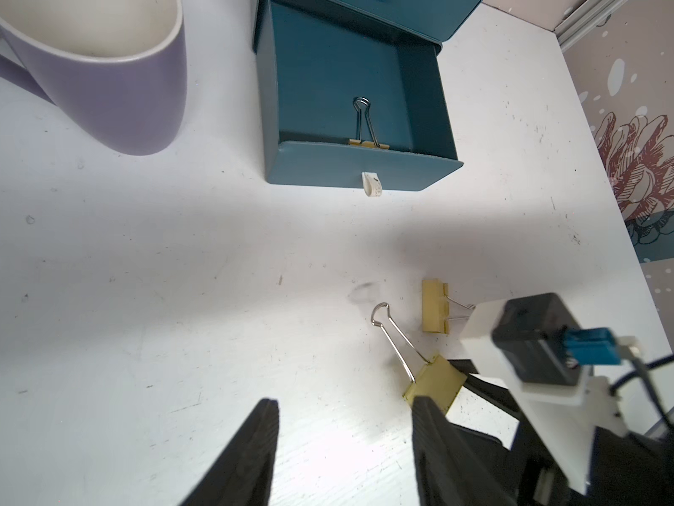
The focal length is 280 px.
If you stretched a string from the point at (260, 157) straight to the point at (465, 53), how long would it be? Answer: 394 mm.
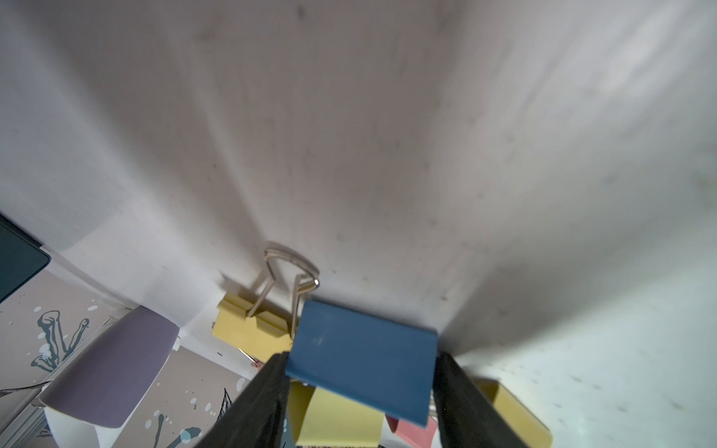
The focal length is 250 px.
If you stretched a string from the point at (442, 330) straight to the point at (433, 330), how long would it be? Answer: 3 mm.
